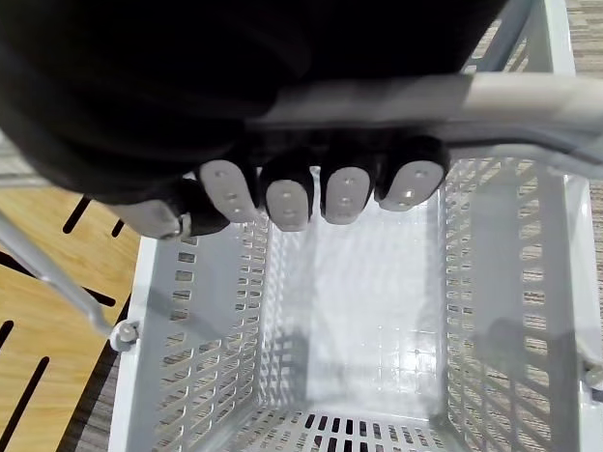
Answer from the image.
**Question:** What's the depth to the spot at pixel 380,106 (m)? Just the number.
**Answer:** 0.065

**Question:** If you measured from the camera, how much farther would the spot at pixel 286,417 be than the spot at pixel 452,107 (m)? Just the number.
**Answer:** 0.238

**Question:** is the spot at pixel 252,183 nearer to camera compared to the spot at pixel 135,322
Yes or no?
**Answer:** yes

**Question:** Distance, the spot at pixel 348,349 to the spot at pixel 380,106 (m)? Just the number.
**Answer:** 0.315

**Question:** How far into the scene is the spot at pixel 381,290, counting from the camera (m)? Just the number.
**Answer:** 0.338

**Question:** Say how far the spot at pixel 381,290 is from the spot at pixel 452,107. Answer in m. Just the number.
**Answer:** 0.299

**Question:** Work out how far the spot at pixel 348,349 is from the camera's viewpoint. Answer in m. Just the number.
**Answer:** 0.330

**Question:** Tell me the distance between the spot at pixel 286,417 and the spot at pixel 252,183. Answer in m. Just the number.
**Answer:** 0.307

